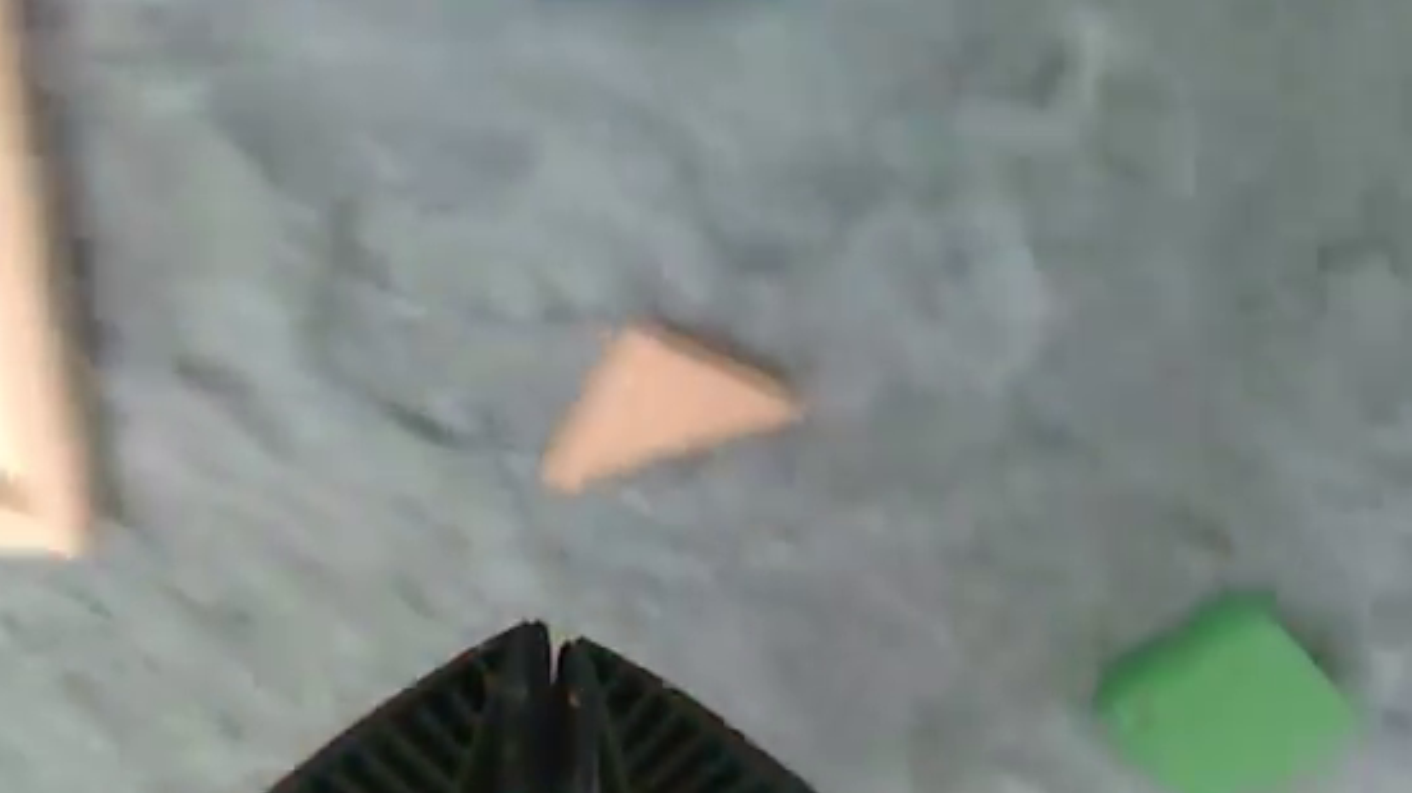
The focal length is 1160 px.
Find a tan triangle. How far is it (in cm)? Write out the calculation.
Location: (661, 408)
Endpoints: (635, 324), (676, 456)
Size in the image = √((676 − 635)² + (456 − 324)²) = 138 px
Actual size ≈ 2.4 cm
Distance from the camera = focal length × actual size / size in the image = 1160 × 2.4 / 138 = 20.2 cm
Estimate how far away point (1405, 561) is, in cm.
20.9
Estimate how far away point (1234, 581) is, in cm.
21.4
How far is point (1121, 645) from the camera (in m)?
0.223
